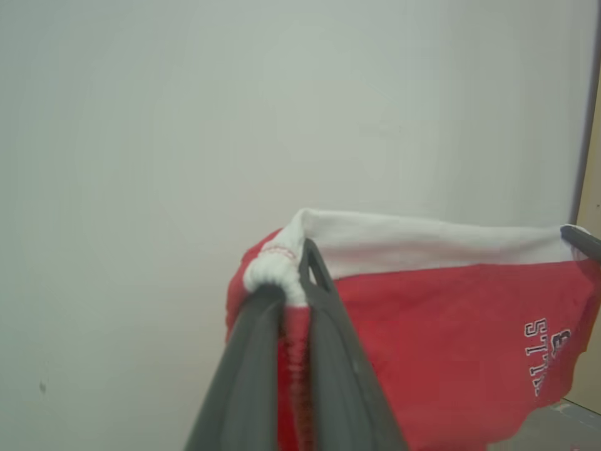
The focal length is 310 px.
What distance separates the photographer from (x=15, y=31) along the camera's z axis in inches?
9.60

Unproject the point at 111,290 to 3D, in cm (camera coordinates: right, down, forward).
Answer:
(-16.2, 5.6, 25.0)

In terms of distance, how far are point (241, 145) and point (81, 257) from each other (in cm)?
21.2

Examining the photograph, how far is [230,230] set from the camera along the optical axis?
1.042 ft

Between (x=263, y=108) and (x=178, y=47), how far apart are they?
118 mm

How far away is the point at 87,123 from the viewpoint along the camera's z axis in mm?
282

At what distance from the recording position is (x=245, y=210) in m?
0.344

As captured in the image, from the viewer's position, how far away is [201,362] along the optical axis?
309 millimetres

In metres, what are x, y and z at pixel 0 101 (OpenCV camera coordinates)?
(-0.274, -0.113, 0.245)

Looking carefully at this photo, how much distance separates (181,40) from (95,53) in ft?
0.298

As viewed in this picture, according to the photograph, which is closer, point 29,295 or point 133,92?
point 29,295

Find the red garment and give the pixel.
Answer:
(441, 332)

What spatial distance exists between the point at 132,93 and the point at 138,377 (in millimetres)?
285

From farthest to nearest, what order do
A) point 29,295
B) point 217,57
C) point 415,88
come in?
point 415,88 > point 217,57 > point 29,295

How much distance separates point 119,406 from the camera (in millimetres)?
265

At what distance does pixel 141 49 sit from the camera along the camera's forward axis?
0.304m

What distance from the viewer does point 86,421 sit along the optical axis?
0.250 meters
